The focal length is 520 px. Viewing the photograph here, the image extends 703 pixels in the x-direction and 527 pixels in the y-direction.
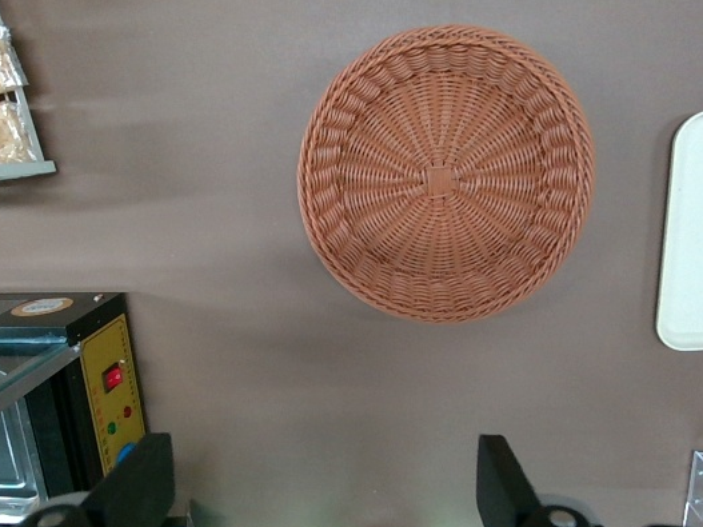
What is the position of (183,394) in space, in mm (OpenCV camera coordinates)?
(-216, 168, 667)

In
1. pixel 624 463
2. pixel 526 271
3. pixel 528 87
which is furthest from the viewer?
pixel 624 463

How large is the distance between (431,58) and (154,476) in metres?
0.466

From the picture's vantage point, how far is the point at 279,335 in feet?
2.077

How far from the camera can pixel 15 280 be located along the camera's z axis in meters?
0.649

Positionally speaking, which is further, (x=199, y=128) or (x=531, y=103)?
(x=199, y=128)

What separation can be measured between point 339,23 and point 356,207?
19.0 cm

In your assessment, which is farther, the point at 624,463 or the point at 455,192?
the point at 624,463

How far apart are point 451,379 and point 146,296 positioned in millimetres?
386

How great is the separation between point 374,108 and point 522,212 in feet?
0.633

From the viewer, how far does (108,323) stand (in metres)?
0.600

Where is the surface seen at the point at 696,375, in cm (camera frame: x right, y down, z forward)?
(40.9, 13.3, 59.3)

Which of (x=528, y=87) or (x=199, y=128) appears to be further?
(x=199, y=128)

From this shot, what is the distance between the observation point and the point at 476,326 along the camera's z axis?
60.5 cm

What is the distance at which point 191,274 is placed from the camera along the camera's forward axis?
0.624 metres

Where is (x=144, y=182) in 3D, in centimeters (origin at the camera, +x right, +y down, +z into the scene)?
(-23.6, -9.3, 60.1)

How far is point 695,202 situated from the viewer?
544mm

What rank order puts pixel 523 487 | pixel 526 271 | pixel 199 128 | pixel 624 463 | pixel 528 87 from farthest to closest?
pixel 624 463
pixel 199 128
pixel 526 271
pixel 528 87
pixel 523 487

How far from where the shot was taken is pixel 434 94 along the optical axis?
1.754ft

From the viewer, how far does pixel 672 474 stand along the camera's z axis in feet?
2.063

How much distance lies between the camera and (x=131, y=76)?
572 millimetres

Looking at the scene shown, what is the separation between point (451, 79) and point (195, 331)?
0.417 m

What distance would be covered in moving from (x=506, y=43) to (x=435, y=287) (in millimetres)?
254
